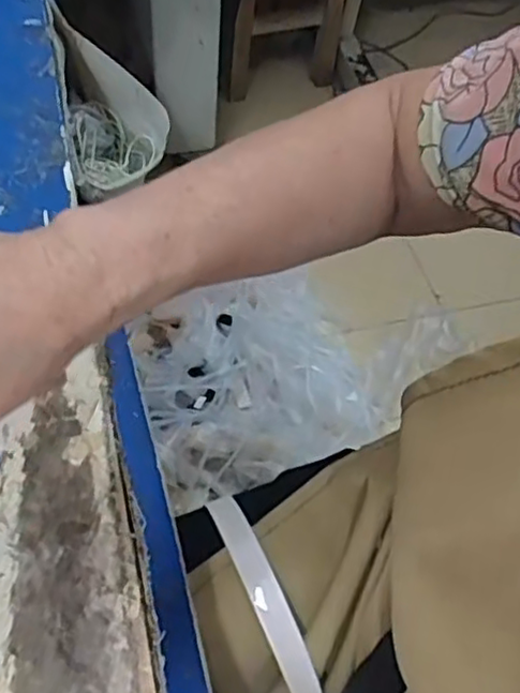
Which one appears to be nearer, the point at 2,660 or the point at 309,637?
the point at 2,660

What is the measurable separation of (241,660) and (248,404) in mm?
675

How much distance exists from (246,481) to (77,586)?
72.1cm

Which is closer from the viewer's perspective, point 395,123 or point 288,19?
point 395,123

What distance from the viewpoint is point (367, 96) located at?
0.357 m

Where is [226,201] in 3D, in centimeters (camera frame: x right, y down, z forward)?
(-1.5, -6.4, 30.5)

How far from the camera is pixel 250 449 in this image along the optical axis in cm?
104.9

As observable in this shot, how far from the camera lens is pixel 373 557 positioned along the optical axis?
0.449m

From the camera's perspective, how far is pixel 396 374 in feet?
3.870

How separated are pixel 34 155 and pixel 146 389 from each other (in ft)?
1.999

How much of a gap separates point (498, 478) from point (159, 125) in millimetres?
480

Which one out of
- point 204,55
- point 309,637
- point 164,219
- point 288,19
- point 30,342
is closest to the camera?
point 30,342

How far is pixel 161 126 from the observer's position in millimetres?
622

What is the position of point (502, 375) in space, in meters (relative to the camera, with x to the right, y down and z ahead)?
(0.085, 0.010, 0.255)

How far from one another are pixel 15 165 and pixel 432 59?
62.51 inches

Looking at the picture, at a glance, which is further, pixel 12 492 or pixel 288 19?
pixel 288 19

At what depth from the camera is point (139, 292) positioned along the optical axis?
273 millimetres

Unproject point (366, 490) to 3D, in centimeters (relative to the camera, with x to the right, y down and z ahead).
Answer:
(6.7, 9.2, 46.4)

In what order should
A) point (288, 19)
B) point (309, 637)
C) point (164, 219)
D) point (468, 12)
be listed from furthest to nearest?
1. point (468, 12)
2. point (288, 19)
3. point (309, 637)
4. point (164, 219)

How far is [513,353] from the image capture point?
25.1 cm

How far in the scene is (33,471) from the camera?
36.8 centimetres

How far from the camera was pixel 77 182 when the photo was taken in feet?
1.610

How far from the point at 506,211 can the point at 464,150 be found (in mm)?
33
